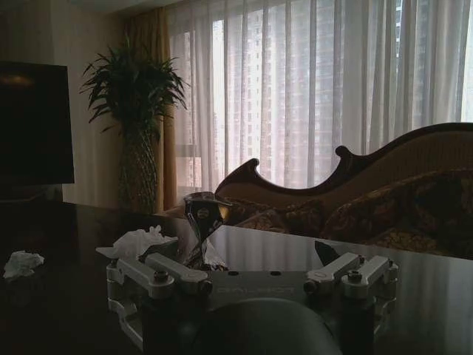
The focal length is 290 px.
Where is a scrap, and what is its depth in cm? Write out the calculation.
Pixel: (23, 265)
Opposite edges: (19, 250), (25, 276)
Span in pixels = sqrt((25 - 19)^2 + (276 - 250)^2) = 27 px
Physical span ≈ 3.2 cm
Depth = focal length * physical span / span in pixels = 290 * 3.2 / 27 = 34.4 cm
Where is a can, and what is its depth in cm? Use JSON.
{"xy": [204, 219], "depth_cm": 29.4}
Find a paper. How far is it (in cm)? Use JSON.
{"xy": [137, 242], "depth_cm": 38.5}
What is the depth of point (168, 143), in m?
2.882
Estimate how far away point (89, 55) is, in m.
2.655
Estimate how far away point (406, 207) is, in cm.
124.9
